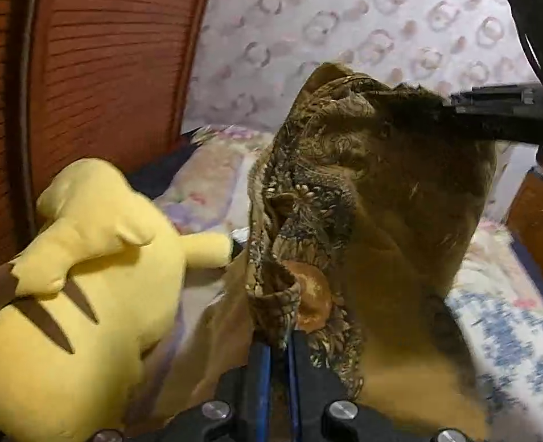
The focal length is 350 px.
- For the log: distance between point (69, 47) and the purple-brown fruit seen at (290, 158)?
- not found
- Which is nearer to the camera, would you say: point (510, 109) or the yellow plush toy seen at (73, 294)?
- point (510, 109)
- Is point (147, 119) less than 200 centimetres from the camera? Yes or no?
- yes
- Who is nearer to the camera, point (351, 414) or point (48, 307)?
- point (351, 414)
